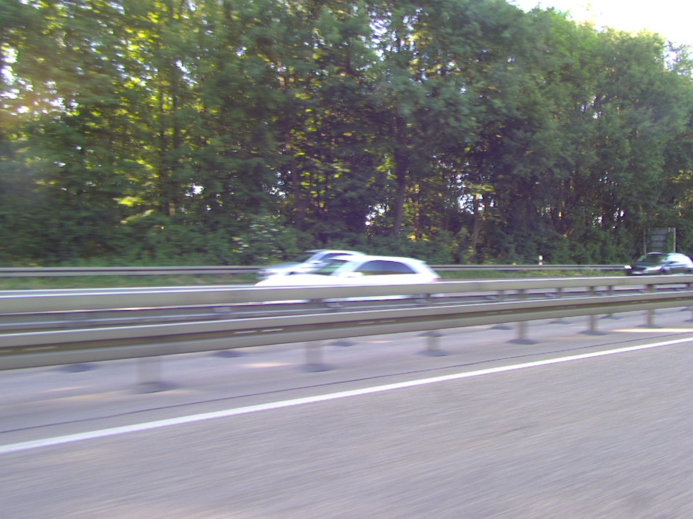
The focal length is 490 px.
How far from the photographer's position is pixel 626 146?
33102 mm

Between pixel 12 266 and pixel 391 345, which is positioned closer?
pixel 391 345

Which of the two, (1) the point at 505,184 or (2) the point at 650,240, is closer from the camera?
(1) the point at 505,184

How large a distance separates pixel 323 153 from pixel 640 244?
31.4 m

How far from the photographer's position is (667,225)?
41.8 metres

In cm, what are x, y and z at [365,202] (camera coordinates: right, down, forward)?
(119, -335, 2975)

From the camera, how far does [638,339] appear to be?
809 centimetres

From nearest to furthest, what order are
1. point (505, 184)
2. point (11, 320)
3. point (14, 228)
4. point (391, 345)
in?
point (11, 320) → point (391, 345) → point (14, 228) → point (505, 184)

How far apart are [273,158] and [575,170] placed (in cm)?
2528

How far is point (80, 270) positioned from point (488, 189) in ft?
79.2

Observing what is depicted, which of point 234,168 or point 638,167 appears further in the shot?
point 638,167

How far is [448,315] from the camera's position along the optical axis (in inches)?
281

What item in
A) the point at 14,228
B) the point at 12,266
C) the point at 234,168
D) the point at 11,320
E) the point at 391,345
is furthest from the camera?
the point at 234,168

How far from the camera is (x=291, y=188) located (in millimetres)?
29211

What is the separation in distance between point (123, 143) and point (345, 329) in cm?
1923

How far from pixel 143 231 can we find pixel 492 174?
20777 millimetres

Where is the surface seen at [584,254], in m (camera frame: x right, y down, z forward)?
(19.00, -0.37, 38.96)

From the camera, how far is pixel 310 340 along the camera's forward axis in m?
6.17

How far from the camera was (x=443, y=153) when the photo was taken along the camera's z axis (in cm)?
3216

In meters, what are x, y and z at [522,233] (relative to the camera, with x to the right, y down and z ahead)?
(12.91, -1.81, 35.88)

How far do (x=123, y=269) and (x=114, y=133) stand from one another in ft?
19.0

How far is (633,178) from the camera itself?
115 ft

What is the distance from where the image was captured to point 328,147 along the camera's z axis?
87.0 ft
